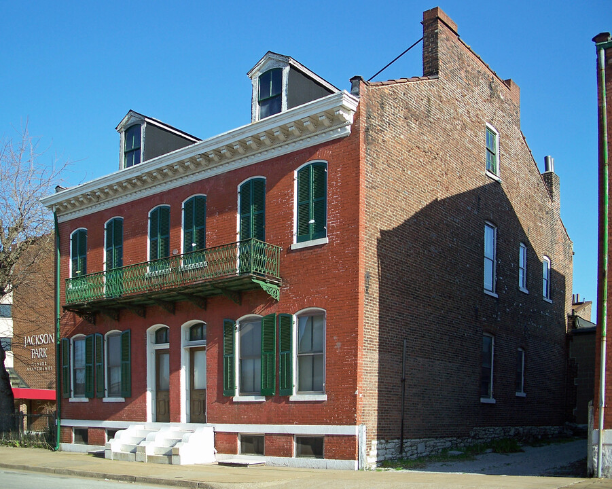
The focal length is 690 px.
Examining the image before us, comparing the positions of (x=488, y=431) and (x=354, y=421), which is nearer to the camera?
(x=354, y=421)

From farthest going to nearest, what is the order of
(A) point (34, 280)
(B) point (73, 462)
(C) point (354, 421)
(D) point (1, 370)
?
1. (A) point (34, 280)
2. (D) point (1, 370)
3. (B) point (73, 462)
4. (C) point (354, 421)

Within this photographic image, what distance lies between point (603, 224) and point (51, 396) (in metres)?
24.1

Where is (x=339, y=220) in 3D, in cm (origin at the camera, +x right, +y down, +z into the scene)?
(81, -58, 1664)

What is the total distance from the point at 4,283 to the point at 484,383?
16939 mm

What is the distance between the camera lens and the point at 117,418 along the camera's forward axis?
2166cm

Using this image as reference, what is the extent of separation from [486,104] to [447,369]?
9077mm

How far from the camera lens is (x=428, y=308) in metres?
18.5

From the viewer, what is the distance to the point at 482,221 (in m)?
21.5

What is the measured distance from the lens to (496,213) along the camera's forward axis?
22.3 m

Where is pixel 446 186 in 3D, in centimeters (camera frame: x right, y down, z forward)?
(399, -165, 1969)

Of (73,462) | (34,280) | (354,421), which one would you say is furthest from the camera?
(34,280)

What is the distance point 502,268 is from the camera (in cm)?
2227

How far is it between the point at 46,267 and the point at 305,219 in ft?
64.8

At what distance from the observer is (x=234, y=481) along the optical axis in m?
14.1

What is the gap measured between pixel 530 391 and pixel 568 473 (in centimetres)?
826

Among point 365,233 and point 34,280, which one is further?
point 34,280

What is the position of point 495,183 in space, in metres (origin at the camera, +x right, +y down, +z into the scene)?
(6.15, -2.00, 22.53)

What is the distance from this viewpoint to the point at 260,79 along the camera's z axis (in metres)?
19.5

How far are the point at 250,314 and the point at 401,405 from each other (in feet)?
14.7

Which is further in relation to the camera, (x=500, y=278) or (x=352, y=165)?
(x=500, y=278)

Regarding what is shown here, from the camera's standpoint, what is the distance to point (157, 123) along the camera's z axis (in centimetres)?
2298

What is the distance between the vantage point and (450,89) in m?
20.5
